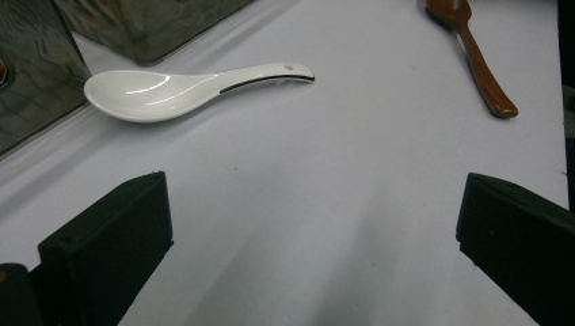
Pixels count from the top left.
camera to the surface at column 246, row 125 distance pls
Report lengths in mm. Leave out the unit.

176

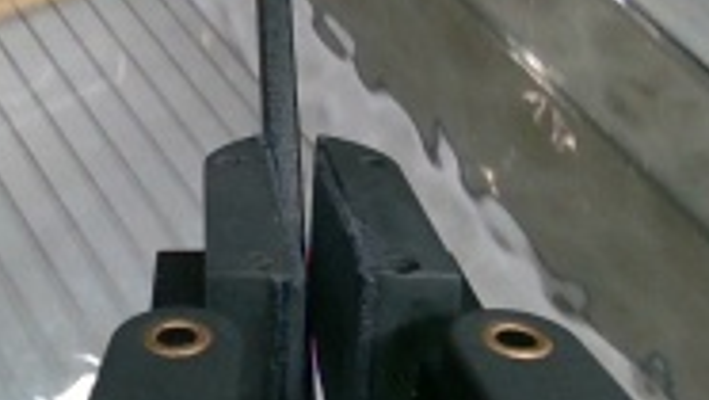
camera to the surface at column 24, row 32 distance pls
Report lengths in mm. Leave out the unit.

227

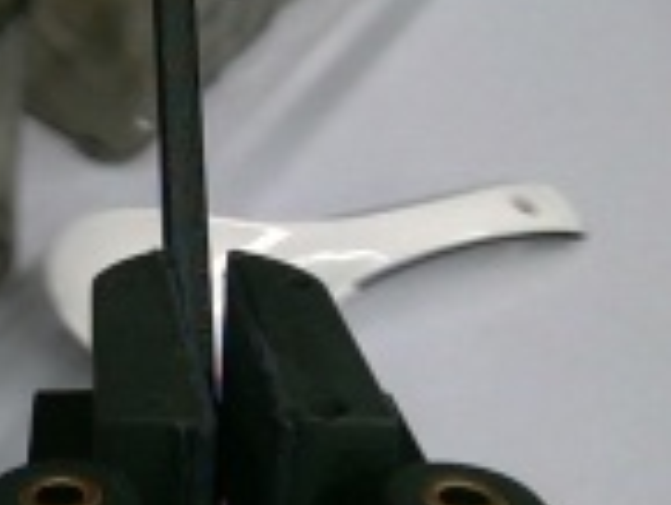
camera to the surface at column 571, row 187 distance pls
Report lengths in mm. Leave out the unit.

275

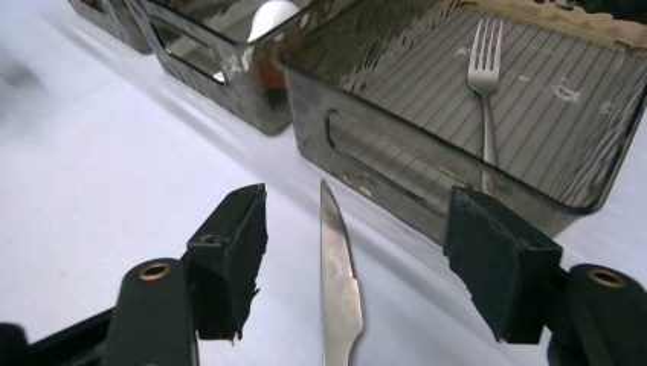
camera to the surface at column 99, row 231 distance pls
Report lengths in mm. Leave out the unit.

213

